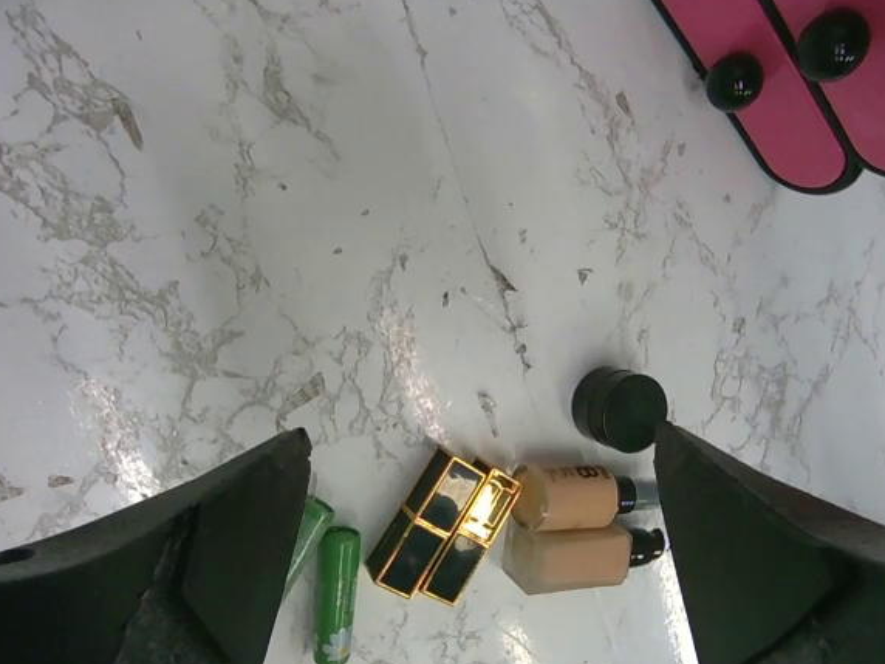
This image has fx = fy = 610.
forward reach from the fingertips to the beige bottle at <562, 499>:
71 mm
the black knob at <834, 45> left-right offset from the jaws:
Right: 159 mm
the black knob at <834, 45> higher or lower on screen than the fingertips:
Higher
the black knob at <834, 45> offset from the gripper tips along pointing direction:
204 mm
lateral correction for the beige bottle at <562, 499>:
Right
